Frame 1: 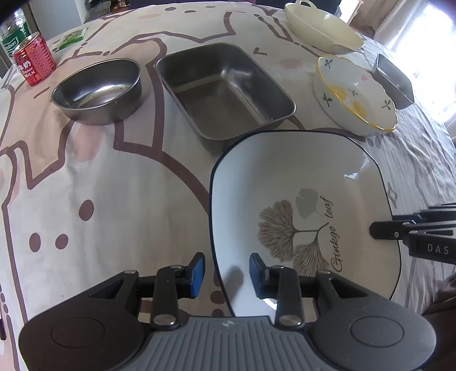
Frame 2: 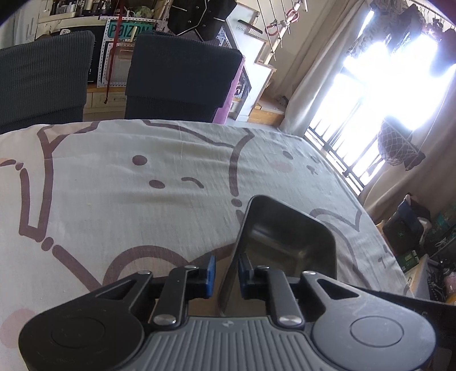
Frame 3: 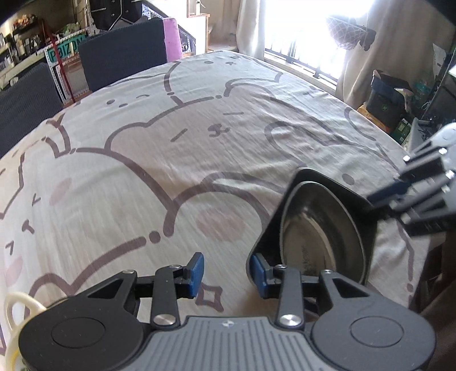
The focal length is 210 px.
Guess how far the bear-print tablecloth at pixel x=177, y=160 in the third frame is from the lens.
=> About 28.1 cm from the camera.
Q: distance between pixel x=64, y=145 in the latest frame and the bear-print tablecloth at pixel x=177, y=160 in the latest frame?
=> Straight line: 24.1 cm.
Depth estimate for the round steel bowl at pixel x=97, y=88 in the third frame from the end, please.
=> About 21.0 cm from the camera.
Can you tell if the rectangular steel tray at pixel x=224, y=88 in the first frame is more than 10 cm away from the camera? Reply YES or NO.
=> YES.
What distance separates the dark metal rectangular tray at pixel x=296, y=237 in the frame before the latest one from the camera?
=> Somewhere near 22.3 cm.
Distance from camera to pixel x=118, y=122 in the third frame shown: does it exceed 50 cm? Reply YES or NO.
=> NO.
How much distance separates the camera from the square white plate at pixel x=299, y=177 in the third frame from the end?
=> 21.9 cm, roughly.
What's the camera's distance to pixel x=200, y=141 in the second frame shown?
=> I'd estimate 32.6 cm.
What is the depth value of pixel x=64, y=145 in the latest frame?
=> I'd estimate 29.8 cm.
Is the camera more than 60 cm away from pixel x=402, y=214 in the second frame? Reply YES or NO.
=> YES.
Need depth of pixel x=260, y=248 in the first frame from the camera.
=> It's roughly 19.1 cm from the lens.
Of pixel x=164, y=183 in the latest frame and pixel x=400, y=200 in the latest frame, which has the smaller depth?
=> Pretty sure it's pixel x=400, y=200 in the latest frame.
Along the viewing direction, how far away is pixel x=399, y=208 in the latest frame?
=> That's 13.5 cm.
